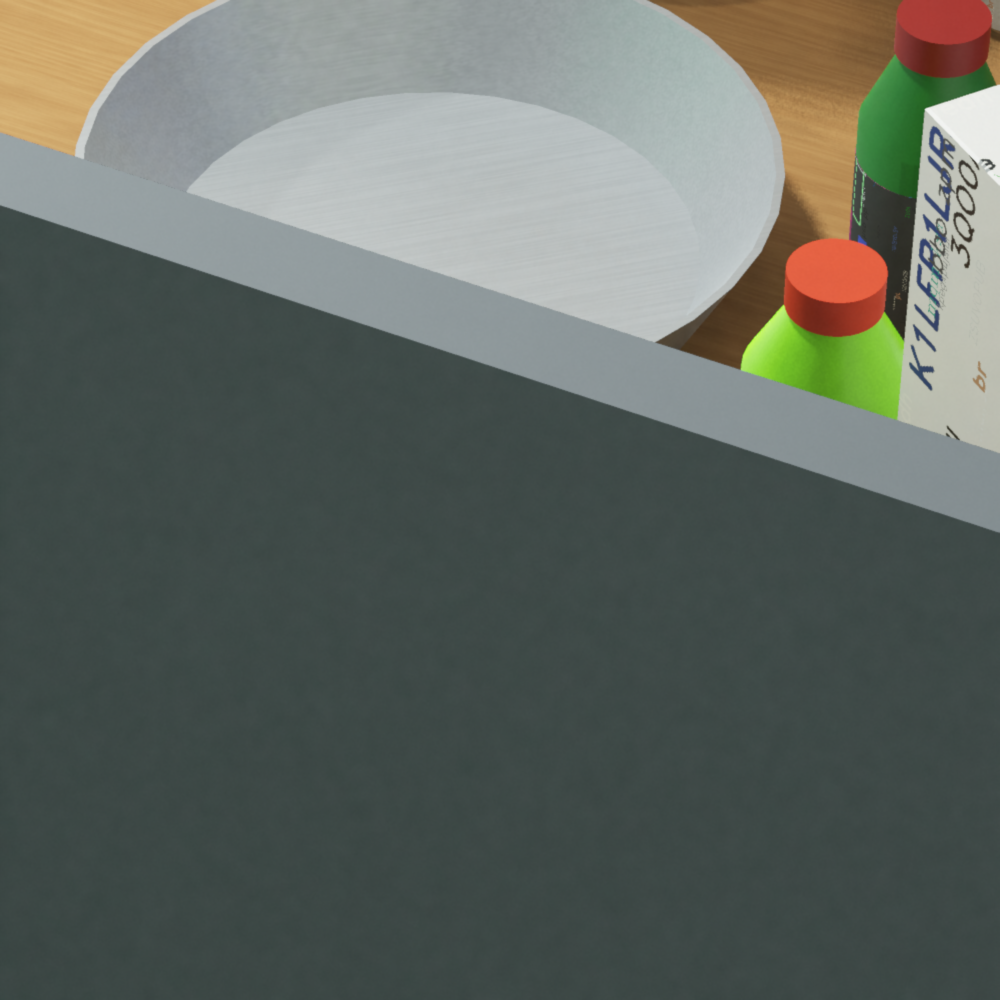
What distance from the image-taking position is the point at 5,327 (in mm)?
828

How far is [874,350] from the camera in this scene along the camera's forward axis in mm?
1218

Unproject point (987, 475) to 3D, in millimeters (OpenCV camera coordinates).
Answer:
(89, -4, 748)

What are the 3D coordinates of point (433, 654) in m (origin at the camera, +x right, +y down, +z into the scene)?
(-0.013, 0.031, 0.830)

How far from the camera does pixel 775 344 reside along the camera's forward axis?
1.225 m

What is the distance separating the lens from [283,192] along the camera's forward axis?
1.438 metres

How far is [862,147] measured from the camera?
132.0 cm

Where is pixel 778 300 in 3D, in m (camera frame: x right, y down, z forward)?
(0.095, -0.068, 1.401)

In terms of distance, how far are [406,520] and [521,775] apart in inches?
2.59

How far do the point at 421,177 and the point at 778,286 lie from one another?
0.443ft

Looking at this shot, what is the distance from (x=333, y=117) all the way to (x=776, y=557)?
2.385 ft

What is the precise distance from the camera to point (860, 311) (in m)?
1.206

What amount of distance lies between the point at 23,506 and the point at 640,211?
1.959 ft

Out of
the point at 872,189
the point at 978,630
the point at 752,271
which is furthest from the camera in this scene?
the point at 752,271

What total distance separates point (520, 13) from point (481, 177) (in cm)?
6.8

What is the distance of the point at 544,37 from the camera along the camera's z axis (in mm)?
1470

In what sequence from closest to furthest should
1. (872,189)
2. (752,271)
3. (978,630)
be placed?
(978,630), (872,189), (752,271)

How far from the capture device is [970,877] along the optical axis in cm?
79.7

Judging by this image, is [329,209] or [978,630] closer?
[978,630]

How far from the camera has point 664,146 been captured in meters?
1.446

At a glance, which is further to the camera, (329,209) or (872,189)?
(329,209)

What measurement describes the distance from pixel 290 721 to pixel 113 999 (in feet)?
0.419
